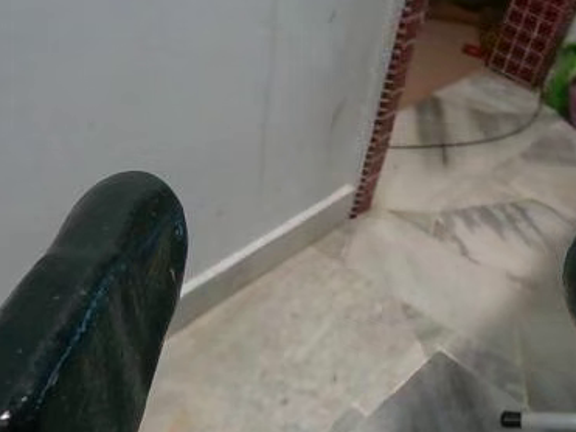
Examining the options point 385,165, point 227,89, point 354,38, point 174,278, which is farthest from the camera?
point 385,165

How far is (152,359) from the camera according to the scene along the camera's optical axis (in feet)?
0.302

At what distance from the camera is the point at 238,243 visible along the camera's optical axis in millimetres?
1056

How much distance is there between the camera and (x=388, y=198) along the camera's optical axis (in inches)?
53.25

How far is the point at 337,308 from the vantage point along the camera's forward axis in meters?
1.109

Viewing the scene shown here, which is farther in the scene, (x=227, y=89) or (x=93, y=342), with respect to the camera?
(x=227, y=89)

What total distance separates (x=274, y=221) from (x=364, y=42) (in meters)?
0.338

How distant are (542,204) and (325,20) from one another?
76.9cm

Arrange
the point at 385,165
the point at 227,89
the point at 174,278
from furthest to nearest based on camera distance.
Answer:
the point at 385,165 > the point at 227,89 > the point at 174,278

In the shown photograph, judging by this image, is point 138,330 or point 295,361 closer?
point 138,330

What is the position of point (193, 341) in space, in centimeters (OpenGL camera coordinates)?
(-15.0, -20.1, -103.1)

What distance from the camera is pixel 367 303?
112.5 centimetres

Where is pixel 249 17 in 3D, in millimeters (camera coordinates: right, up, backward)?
(-49, 254, -806)

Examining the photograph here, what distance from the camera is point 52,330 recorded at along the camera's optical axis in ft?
0.214

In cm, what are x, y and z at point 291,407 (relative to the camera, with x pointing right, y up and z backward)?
(0.6, -28.9, -96.0)

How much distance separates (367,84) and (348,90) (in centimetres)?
4.8

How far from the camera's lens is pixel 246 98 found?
0.881 meters

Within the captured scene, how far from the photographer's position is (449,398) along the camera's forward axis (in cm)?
99.7

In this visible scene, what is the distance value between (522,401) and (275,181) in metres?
0.540

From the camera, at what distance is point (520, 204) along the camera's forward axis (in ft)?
4.571

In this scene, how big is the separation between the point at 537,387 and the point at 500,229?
390 mm

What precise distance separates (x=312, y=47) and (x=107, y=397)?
0.892 m
